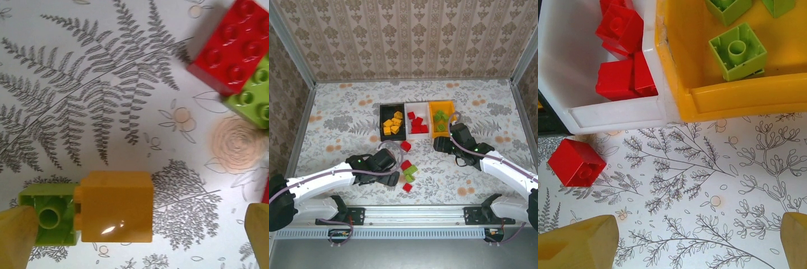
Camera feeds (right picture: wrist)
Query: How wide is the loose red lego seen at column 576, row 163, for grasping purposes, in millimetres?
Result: 49 millimetres or so.
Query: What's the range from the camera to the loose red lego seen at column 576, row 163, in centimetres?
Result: That's 21 centimetres.
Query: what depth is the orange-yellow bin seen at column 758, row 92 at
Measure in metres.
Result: 0.16 metres from the camera.
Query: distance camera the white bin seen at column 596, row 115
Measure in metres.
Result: About 0.21 metres from the camera.
